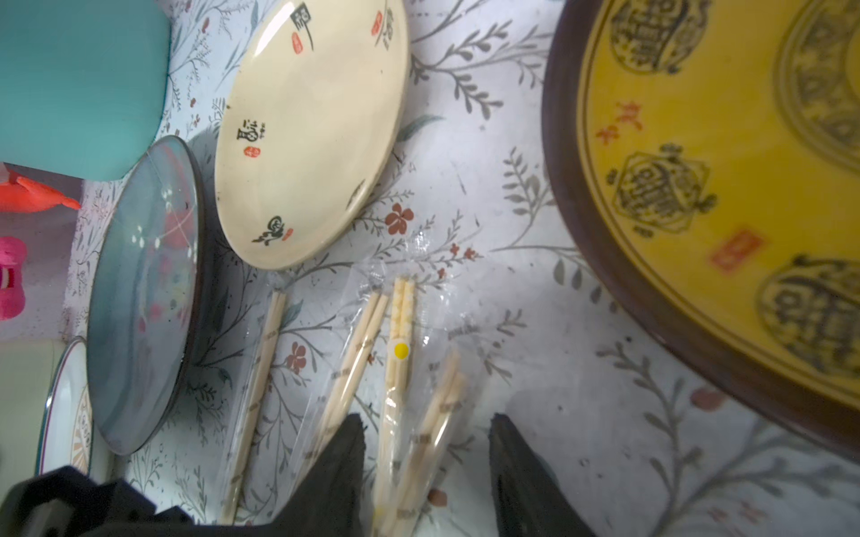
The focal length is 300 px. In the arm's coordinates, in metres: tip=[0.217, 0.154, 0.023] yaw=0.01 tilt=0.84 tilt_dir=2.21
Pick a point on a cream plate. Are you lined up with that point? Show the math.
Cream plate: at (315, 105)
Spot straight below the gripper: (451, 421)
Error right in the image ≈ -0.083 m
Error up in the image ≈ 0.147 m
Image right, in the arm's axes = (cos(yaw), sin(yaw)) = (cos(0.01), sin(0.01)) = (1.000, 0.010)
Image up, in the arm's axes = (-sin(yaw), cos(yaw)) = (-0.010, 1.000)
Move = error right × image right + error up × image up = -0.083 × (1.000, 0.010) + 0.147 × (-0.010, 1.000) = (-0.084, 0.146) m
Goal = tip + move = (0.217, 0.154) + (-0.084, 0.146) = (0.133, 0.300) m
Length of the move = √((-0.084)² + 0.146²) = 0.168 m
Lined up (within 0.02 m)? 0.168 ≥ 0.02, so no
